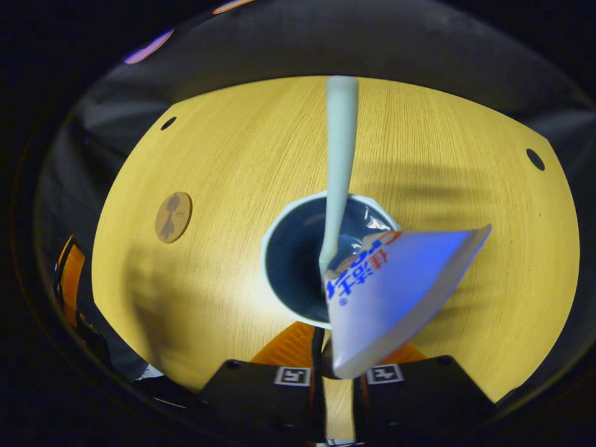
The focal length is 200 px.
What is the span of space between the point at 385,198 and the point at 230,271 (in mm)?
204

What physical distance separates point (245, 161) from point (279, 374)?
276 mm

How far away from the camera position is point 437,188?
0.627 ft

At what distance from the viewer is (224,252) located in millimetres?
230

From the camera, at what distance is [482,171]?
180mm

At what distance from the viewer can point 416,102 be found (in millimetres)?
243

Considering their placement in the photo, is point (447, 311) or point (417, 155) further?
point (417, 155)

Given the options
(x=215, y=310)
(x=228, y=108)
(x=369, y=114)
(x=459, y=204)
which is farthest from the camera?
(x=228, y=108)

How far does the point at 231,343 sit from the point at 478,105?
2.149 feet

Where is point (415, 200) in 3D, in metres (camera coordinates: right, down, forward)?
(0.130, -0.030, 0.194)

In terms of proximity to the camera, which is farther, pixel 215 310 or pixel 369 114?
pixel 369 114

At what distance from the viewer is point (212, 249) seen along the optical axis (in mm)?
236

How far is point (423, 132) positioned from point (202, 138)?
38.2cm

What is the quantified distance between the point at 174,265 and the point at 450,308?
0.360 metres

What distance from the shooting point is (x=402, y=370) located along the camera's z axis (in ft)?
0.174

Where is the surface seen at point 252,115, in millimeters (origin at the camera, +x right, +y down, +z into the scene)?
(-92, -221, 307)

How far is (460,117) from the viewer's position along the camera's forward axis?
0.215 m

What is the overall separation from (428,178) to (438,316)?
185 mm

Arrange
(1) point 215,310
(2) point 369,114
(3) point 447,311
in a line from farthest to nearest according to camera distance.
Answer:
(2) point 369,114, (1) point 215,310, (3) point 447,311

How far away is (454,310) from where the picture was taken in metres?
0.145

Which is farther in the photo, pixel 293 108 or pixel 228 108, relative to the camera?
pixel 228 108

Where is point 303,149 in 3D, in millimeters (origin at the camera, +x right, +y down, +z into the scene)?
(4, -111, 251)

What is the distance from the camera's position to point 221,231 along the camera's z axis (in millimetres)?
240
